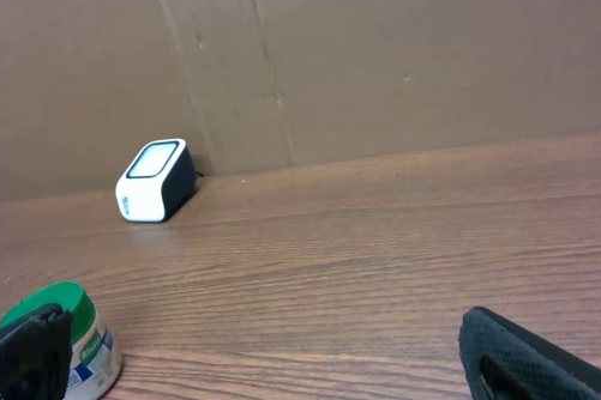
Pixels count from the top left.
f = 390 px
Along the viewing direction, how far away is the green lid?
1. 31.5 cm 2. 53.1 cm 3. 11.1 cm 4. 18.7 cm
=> 1.
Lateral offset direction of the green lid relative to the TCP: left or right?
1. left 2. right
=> 1.
